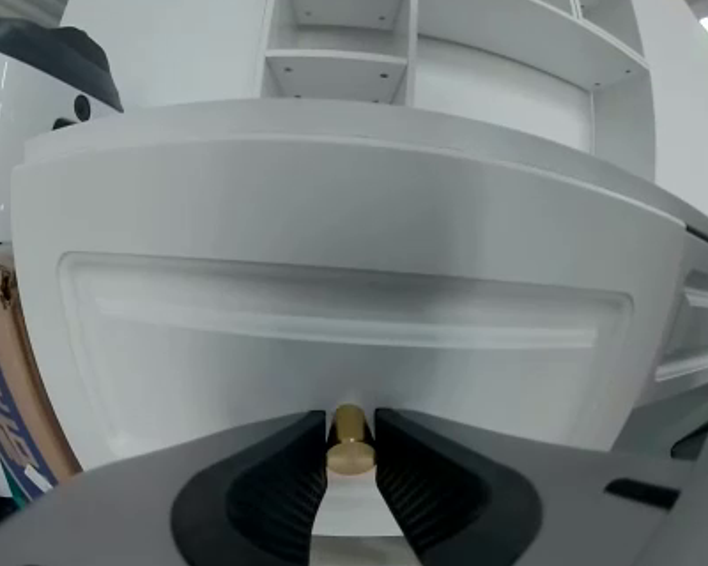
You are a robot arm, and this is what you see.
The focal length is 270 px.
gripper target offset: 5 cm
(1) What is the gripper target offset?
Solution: The gripper target offset is 5 cm.
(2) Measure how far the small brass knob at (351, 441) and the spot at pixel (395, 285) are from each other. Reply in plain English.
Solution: In the real scene, the small brass knob at (351, 441) and the spot at pixel (395, 285) are separated by 6.7 centimetres, point to point.
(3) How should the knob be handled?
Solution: Grip it firmly from both sides and pull straight and slowly, without scraping the white panel.
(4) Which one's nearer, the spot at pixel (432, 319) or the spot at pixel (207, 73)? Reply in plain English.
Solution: Of the spot at pixel (207, 73) and the spot at pixel (432, 319), the one nearer the lens is the spot at pixel (432, 319).
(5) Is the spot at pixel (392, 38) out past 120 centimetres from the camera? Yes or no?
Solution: no
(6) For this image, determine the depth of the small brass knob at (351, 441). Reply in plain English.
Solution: The camera depth at the small brass knob at (351, 441) is 9.8 centimetres.
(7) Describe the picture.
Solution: A gripper with black ribbed fingers is around a gold-coloured knob on a white panelled furniture front, with white shelves behind and part of a cardboard box at the left.
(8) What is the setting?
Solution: It is an indoor space with white furniture and open shelves.
